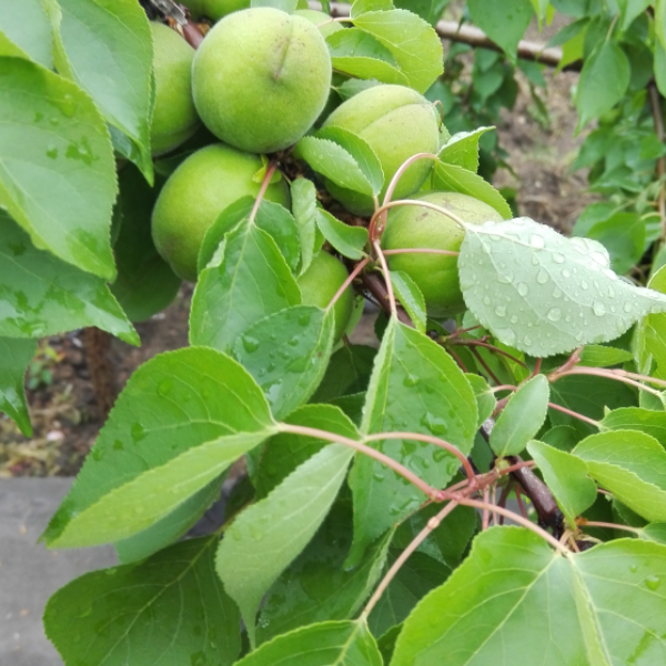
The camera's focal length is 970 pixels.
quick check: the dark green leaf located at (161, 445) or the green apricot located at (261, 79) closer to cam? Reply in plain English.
Between the dark green leaf located at (161, 445) and the green apricot located at (261, 79), the one that comes first in depth is the dark green leaf.

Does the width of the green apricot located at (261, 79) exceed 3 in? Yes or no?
No.

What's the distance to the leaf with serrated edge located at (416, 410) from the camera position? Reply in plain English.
The photo places the leaf with serrated edge located at (416, 410) at a depth of 10 in.

